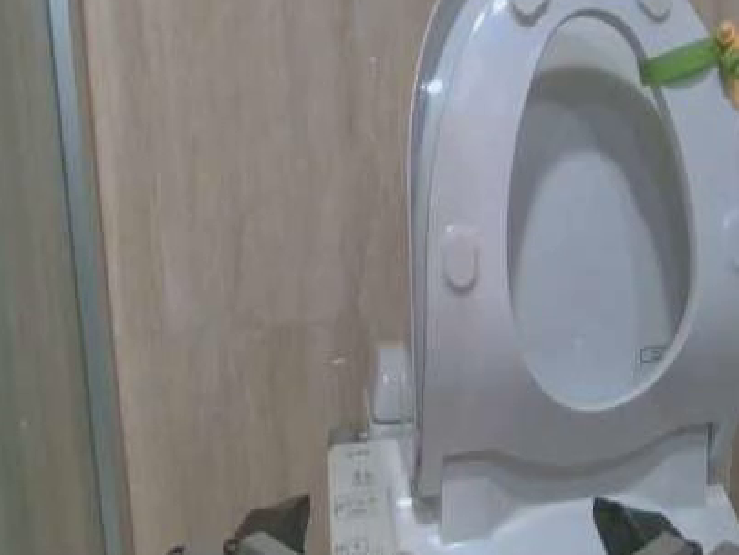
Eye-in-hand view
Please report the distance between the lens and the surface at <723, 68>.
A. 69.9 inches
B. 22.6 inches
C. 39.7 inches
B
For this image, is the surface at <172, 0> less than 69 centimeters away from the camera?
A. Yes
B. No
B
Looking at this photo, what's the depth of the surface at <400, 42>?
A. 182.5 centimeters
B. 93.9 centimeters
B
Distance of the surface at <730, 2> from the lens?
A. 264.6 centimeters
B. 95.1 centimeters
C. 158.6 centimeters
B
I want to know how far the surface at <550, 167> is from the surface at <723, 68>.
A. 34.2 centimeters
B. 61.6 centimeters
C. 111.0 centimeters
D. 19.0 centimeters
D
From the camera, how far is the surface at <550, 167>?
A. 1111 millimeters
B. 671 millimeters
B
